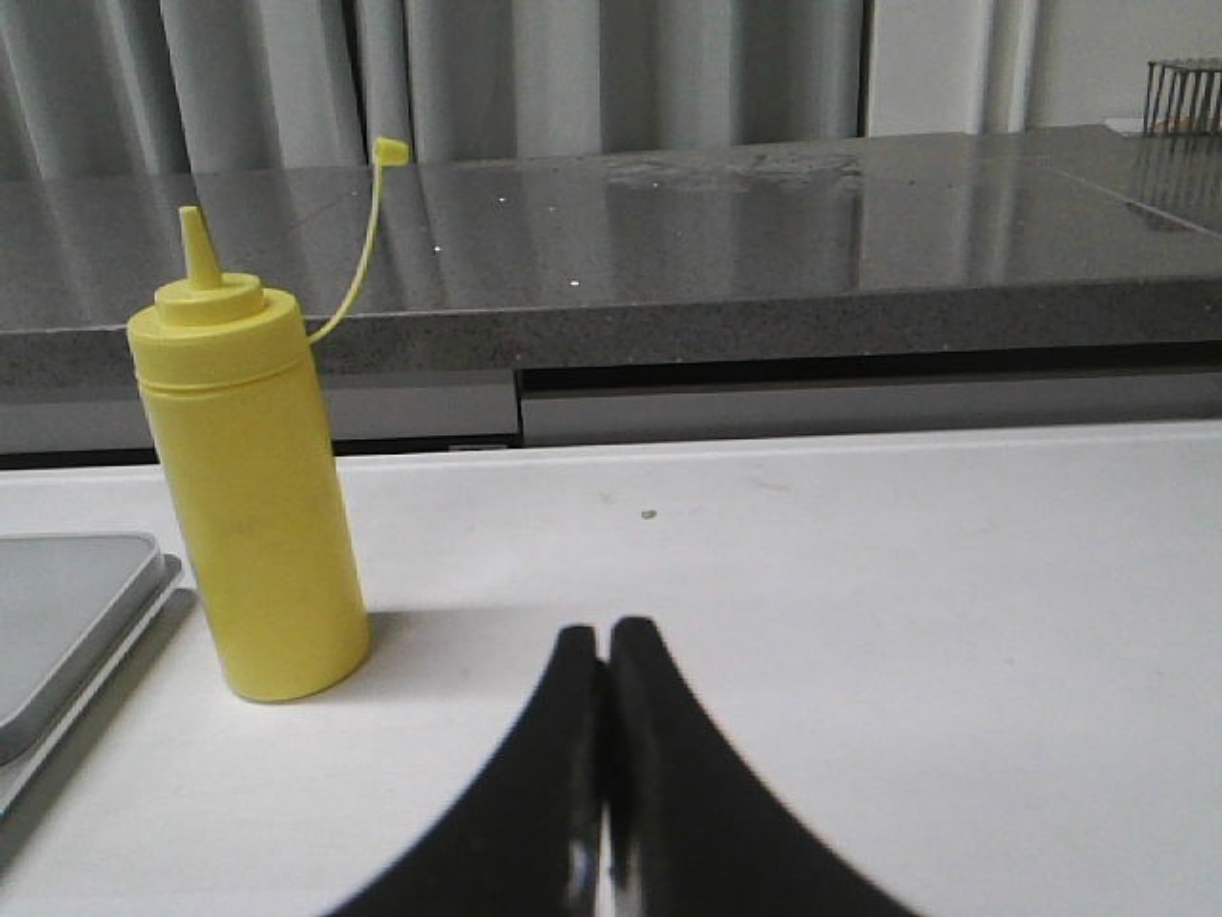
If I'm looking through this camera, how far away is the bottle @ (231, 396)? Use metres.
Its depth is about 0.337m.

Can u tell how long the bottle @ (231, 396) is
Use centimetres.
I'd guess 20.0cm.

